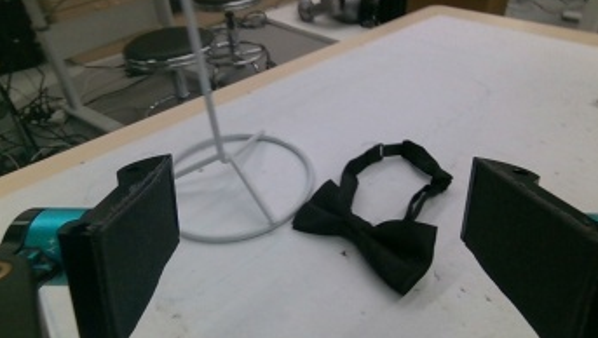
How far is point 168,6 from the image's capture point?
1.780 metres

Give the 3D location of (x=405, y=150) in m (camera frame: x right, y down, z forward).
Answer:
(0.092, -0.016, 0.334)

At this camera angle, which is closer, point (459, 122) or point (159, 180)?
point (159, 180)

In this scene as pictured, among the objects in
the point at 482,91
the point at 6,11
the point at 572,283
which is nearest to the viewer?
the point at 572,283

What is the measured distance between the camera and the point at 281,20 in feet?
8.441

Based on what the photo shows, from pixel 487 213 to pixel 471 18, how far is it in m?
0.704

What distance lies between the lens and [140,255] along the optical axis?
7.5 cm

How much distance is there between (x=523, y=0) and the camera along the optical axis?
2715 millimetres

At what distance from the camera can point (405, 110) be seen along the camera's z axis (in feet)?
1.330

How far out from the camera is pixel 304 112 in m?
0.411

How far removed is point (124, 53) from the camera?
3.947ft

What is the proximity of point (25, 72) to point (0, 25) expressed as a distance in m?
0.272

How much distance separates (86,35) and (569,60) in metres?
1.717

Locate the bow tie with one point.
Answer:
(379, 218)

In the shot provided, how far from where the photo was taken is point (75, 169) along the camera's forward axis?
350 millimetres

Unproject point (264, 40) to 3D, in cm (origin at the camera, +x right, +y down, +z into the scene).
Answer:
(-22.1, -80.3, 234.0)

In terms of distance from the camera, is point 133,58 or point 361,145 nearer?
point 361,145

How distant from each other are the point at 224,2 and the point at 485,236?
170.0 cm
